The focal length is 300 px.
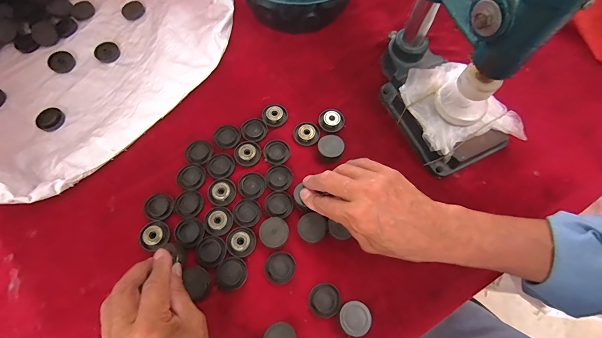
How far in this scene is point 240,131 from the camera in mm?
391

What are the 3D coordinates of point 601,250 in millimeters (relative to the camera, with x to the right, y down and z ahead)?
(268, 73, 269)

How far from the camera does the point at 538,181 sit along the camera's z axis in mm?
380

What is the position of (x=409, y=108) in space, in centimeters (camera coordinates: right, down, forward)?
(13.5, -7.6, 37.5)

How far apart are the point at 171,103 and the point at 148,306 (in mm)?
252

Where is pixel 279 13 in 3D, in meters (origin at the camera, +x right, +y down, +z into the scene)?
(-0.031, -0.221, 0.428)

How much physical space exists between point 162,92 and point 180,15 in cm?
14.2

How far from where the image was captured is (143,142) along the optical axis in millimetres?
384

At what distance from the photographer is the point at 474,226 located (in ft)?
0.922

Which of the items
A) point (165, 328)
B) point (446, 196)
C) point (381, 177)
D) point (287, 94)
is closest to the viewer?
point (165, 328)

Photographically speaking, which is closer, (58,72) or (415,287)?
(415,287)

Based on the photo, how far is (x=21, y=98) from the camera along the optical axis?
1.339ft

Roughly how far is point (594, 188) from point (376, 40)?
1.117 feet

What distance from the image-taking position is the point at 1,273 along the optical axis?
0.334m

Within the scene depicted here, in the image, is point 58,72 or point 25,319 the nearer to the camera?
point 25,319

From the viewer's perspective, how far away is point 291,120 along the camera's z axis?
402 mm

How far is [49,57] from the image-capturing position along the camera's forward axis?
41.9cm

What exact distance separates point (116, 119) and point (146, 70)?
8.1cm

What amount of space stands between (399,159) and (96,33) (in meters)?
0.475

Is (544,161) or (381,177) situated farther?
(544,161)

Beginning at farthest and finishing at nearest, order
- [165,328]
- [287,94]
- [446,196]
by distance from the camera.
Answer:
[287,94] > [446,196] > [165,328]

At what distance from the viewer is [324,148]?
0.371 meters

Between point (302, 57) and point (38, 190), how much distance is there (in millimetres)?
364
